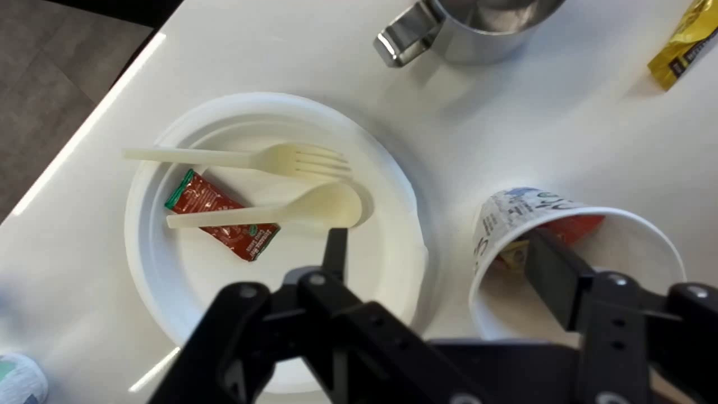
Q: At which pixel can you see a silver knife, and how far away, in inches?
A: No silver knife visible
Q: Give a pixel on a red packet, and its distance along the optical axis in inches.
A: (210,202), 11.8 inches
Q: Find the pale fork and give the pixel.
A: (285,159)
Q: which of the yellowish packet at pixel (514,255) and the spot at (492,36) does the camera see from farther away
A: yellowish packet at pixel (514,255)
